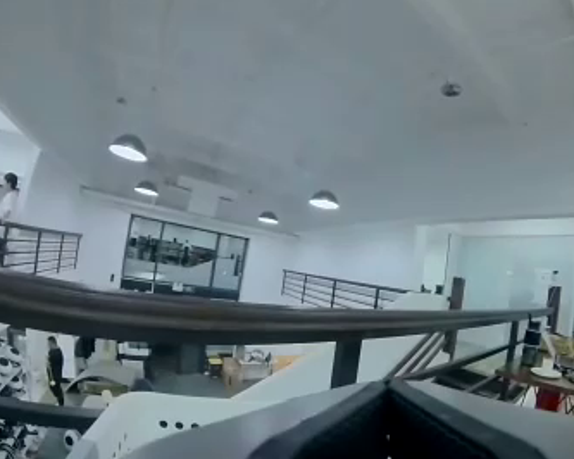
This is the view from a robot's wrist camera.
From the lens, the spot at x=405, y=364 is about 240.9 centimetres away.
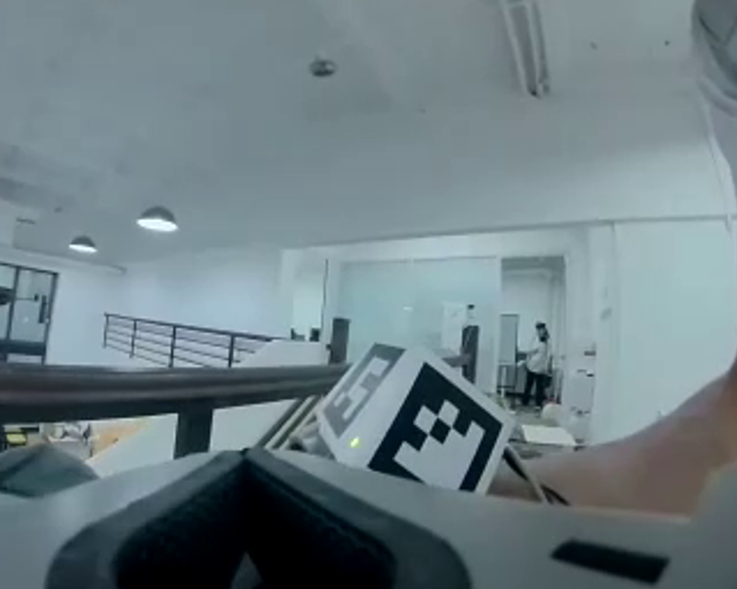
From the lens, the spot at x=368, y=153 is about 373.4 centimetres away.
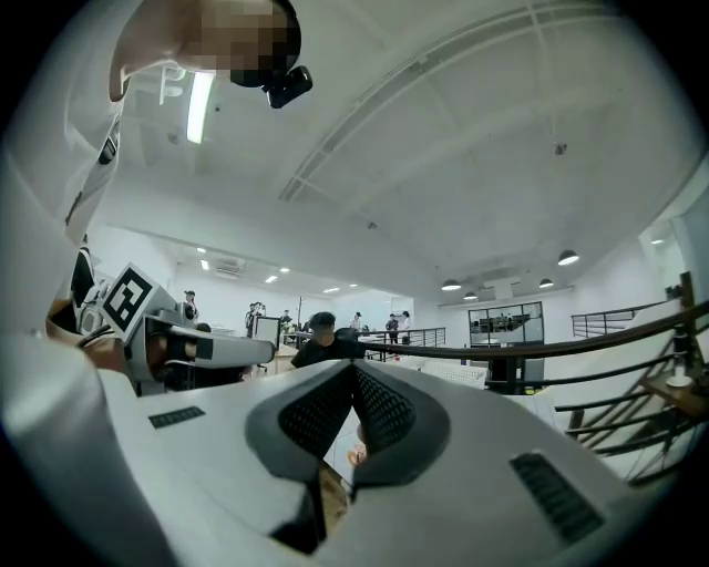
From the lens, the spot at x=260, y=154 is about 193.6 centimetres away.
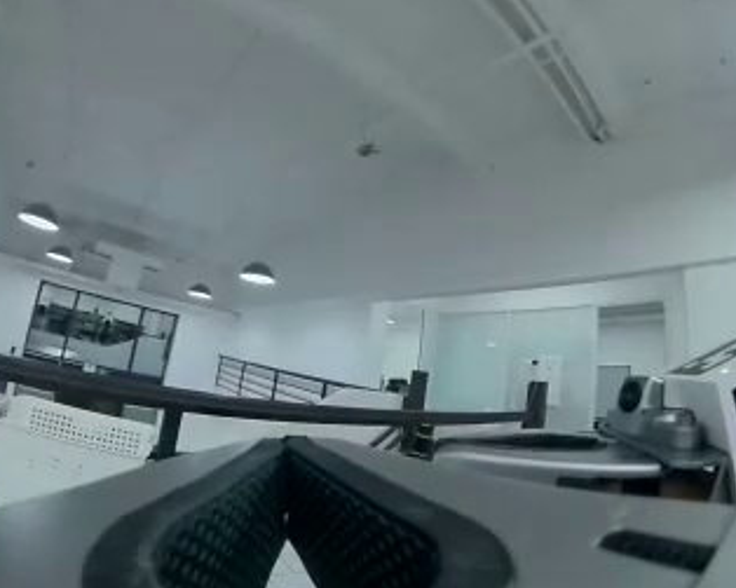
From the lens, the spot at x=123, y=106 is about 282.6 centimetres away.
